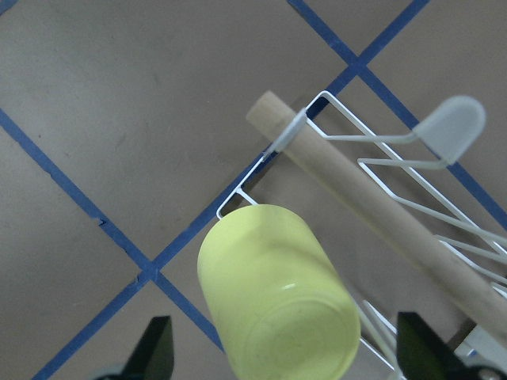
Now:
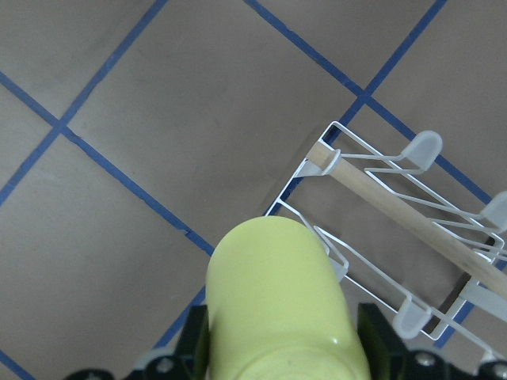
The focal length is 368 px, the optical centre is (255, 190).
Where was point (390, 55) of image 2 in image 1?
[398, 13]
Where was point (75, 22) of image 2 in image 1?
out of view
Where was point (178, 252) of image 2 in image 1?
[89, 247]
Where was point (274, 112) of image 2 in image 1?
[234, 74]
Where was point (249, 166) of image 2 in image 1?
[193, 143]
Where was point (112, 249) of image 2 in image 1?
[3, 234]
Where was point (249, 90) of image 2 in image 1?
[203, 41]
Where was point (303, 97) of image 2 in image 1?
[274, 58]
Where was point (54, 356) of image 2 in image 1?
out of view
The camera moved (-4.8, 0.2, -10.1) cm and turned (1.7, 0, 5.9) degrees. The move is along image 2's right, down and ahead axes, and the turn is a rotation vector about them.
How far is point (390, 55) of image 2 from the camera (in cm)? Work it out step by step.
Same point in image 1: (398, 13)
Lens distortion: small
Corrected for the turn = (398, 13) rotated by (-1.7, 0, -5.9) degrees = (378, 13)
Disparity in y = 13 - 55 = -42 px
Pixels from centre = 13 - 190 = -177 px
Depth = (focal length * move down - pixels from centre * move ahead) / disparity = (368 * 0.2 - (-177) * (-10.1)) / (-42) = (73.6 - 1787.7) / (-42) = -1714.1 / (-42) = 40.8 cm
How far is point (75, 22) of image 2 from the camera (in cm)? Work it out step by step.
Same point in image 1: out of view, so can't triangulate
Depth ~ 40.7 cm
